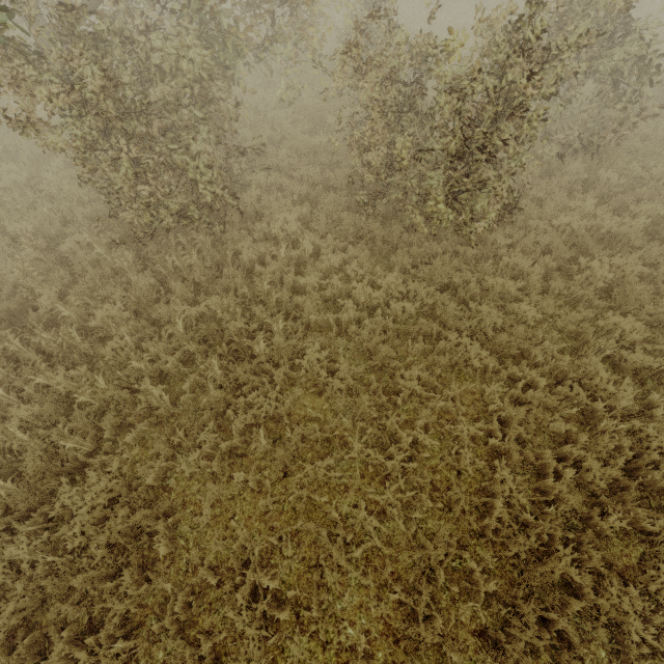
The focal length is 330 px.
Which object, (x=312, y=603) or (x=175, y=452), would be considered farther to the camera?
(x=175, y=452)

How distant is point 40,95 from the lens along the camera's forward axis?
3926 millimetres

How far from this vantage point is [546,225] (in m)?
7.01

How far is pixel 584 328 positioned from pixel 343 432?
14.9 ft

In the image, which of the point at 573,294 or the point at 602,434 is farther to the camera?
the point at 573,294

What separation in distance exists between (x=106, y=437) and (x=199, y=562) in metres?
2.30

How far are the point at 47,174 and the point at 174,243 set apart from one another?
432 cm

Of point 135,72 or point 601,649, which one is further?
point 135,72

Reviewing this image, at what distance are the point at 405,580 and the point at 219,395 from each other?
3.43 meters

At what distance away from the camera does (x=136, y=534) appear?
441 centimetres

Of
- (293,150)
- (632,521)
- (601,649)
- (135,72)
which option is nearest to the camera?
(601,649)

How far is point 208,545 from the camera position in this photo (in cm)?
436

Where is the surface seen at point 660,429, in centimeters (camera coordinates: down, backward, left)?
(130, -445, -440)

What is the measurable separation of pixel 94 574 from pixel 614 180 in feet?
38.4

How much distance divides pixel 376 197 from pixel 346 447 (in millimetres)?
5504

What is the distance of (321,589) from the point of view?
409 centimetres

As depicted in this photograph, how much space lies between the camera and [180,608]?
386 cm

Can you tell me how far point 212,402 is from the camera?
4.89 metres

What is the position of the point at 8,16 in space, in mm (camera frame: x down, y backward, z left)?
(-3724, -3914, 3810)

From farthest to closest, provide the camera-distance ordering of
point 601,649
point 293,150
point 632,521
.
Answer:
point 293,150, point 632,521, point 601,649

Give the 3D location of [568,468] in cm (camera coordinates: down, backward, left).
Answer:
(189, -459, -326)

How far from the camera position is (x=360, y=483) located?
4727 millimetres

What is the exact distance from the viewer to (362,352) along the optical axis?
231 inches
